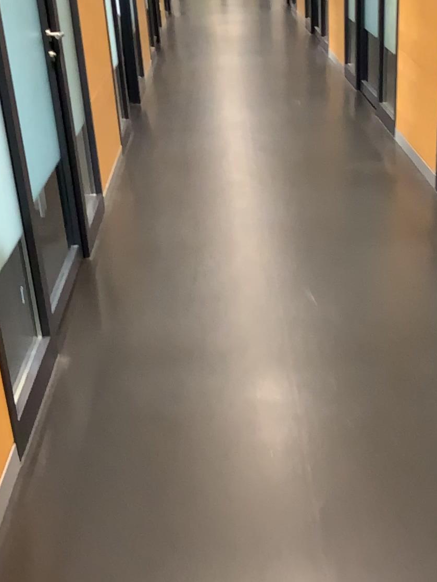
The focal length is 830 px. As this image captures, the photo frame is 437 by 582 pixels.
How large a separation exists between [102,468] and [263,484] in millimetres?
474

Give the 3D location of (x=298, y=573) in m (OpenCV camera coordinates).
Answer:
(0.19, 0.67, 2.00)

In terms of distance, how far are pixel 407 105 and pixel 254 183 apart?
39.0 inches

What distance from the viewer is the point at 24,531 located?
222 cm

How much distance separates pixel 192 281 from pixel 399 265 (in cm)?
90

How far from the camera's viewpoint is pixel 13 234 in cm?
259

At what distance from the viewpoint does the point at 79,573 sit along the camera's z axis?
6.75 ft

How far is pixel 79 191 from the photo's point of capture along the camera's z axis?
4042 millimetres

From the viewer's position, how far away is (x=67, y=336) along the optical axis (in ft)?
10.5

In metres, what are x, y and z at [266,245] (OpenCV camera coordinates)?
(0.23, -0.21, 3.87)

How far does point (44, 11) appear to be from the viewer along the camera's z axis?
3.49m

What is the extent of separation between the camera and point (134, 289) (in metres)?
3.53

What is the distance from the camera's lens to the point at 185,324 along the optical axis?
3209mm

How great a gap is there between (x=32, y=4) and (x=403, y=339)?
6.61 ft

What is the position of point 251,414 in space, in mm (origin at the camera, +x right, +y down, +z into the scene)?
(104, 388, 2635)

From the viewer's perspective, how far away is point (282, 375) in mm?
2828
